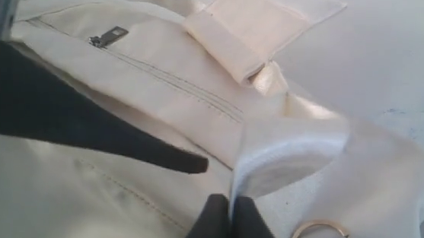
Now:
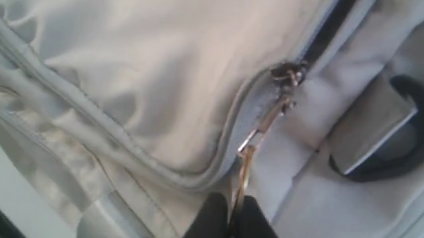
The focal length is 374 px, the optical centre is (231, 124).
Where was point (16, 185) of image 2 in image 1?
out of view
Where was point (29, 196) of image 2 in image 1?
out of view
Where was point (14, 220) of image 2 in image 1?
out of view
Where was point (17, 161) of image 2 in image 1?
out of view
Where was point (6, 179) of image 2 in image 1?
out of view
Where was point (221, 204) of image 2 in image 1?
on the gripper
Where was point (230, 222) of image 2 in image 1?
on the gripper
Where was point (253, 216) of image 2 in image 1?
on the gripper
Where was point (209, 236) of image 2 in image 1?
on the gripper
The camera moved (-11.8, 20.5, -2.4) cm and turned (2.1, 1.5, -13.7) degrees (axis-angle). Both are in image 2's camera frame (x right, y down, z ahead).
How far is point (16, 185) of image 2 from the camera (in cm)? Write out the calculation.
Match in image 1: out of view, so can't triangulate
Estimated depth ≈ 39.4 cm
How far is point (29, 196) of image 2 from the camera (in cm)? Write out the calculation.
Match in image 1: out of view, so can't triangulate
Estimated depth ≈ 38.7 cm
